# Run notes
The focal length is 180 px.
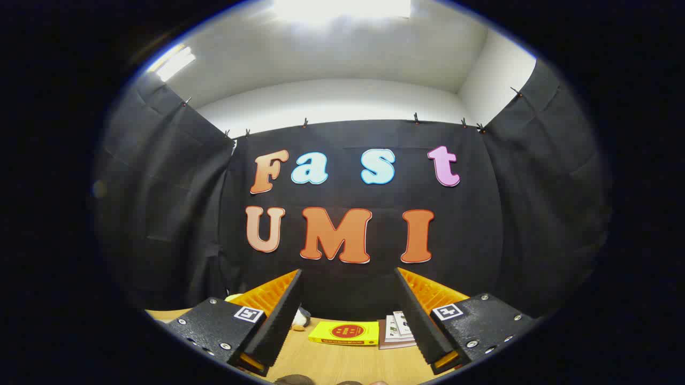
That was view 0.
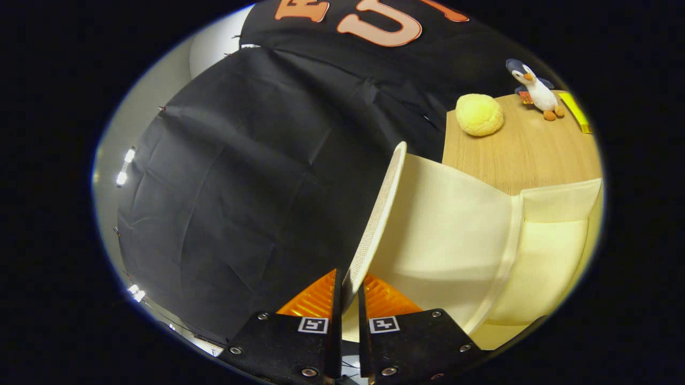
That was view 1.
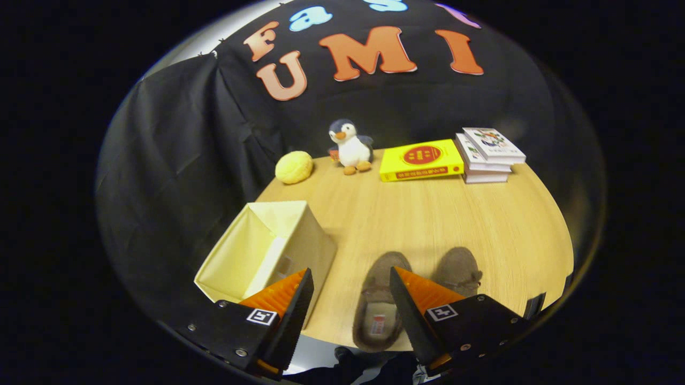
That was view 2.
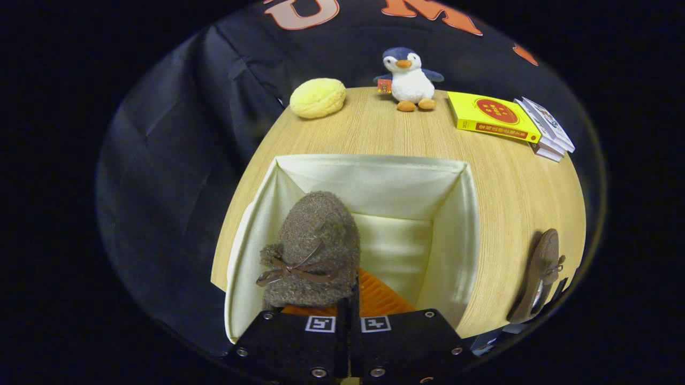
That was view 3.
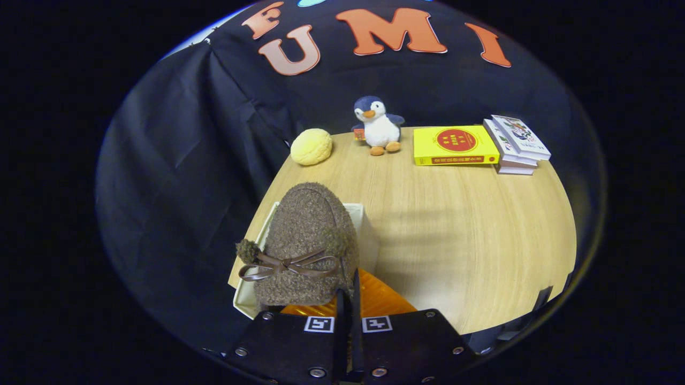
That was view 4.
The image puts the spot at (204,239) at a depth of 0.68 m.
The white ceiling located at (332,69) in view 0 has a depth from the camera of 1.83 m.
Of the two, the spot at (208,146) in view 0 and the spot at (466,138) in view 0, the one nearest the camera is the spot at (466,138) in view 0.
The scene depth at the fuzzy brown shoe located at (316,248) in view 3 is 0.11 m.
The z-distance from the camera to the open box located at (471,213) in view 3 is 0.12 m.
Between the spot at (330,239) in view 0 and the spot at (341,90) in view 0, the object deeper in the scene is the spot at (341,90) in view 0.
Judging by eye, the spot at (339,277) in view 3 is 0.10 m from the camera.
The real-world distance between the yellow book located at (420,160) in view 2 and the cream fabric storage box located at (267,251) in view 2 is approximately 0.56 m.
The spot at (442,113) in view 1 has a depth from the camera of 0.83 m.
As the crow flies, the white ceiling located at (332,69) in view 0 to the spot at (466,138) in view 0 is 2.14 m.
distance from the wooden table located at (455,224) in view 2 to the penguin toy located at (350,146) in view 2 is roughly 0.47 m
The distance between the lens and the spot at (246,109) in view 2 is 0.92 m.
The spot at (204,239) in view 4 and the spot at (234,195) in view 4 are 0.36 m apart.
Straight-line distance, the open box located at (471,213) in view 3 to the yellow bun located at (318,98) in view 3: 0.46 m.
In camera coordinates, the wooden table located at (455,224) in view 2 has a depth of 0.36 m.
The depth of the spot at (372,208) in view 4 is 0.48 m.
